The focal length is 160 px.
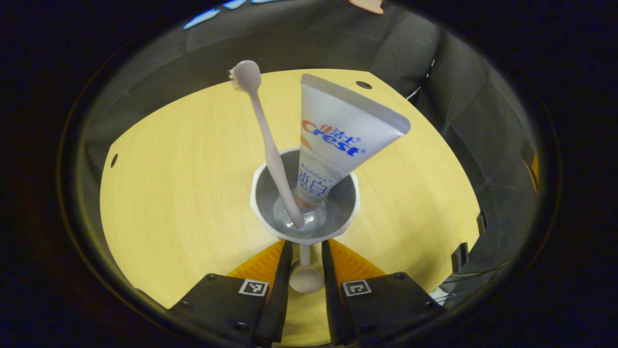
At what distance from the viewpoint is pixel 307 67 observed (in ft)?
1.302

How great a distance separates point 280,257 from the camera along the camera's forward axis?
104 mm

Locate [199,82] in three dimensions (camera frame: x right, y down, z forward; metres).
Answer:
(-0.353, -0.354, 0.302)

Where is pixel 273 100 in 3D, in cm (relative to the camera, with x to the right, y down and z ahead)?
(-7.8, -19.2, 28.8)

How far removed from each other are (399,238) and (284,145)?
254mm

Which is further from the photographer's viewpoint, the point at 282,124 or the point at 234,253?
the point at 282,124

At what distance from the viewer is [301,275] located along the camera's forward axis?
90mm

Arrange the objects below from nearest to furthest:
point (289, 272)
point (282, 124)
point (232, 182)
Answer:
point (289, 272)
point (232, 182)
point (282, 124)

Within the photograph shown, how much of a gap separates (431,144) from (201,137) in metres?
0.535

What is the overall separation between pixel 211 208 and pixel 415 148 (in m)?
0.414

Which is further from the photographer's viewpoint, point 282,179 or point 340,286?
point 282,179

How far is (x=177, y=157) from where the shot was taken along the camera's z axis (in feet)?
0.694

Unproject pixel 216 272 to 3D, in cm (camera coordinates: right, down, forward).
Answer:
(-13.1, 15.0, 14.9)

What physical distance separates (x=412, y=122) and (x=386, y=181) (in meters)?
0.248

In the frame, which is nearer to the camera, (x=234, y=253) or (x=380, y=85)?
(x=234, y=253)

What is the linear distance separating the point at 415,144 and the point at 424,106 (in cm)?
54.0

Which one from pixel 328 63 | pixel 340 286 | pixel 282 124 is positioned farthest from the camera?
pixel 328 63

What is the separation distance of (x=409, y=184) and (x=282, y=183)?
246mm

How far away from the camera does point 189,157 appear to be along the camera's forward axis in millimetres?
215

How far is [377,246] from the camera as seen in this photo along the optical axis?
0.630 feet

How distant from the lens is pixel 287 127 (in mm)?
258

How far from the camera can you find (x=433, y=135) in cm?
32.7

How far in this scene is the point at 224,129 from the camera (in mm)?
245
